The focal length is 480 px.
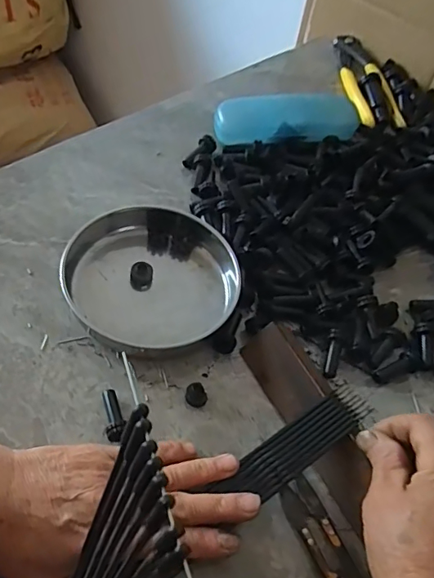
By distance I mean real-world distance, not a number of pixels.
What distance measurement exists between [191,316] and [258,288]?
62 mm

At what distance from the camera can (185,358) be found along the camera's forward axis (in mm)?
374

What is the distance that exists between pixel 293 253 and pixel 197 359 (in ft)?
0.441

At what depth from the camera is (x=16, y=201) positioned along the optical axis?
449mm

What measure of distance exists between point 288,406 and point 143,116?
0.356 metres

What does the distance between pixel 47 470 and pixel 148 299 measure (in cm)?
17.7

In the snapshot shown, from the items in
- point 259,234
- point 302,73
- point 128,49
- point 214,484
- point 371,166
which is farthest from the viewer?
point 128,49

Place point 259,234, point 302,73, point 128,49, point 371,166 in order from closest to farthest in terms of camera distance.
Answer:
1. point 259,234
2. point 371,166
3. point 302,73
4. point 128,49

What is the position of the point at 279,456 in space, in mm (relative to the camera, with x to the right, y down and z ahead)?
(42, 115, 318)

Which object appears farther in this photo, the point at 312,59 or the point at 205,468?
the point at 312,59

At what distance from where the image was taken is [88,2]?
1.312 meters

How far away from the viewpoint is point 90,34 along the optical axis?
133.2cm

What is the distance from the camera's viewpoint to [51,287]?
39.3cm

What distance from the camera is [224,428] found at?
346 millimetres

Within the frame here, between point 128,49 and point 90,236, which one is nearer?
point 90,236

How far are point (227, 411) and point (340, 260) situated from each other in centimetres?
17.7

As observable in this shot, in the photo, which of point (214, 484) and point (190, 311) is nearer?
point (214, 484)

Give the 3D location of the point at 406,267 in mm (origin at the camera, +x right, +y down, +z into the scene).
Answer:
(171, -15, 477)

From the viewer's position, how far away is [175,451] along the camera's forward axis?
12.35 inches

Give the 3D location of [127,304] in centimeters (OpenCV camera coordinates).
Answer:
(-7.6, 1.5, 40.2)

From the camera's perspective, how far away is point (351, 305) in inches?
16.49

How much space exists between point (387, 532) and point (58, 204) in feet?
1.235

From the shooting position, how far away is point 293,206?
480mm
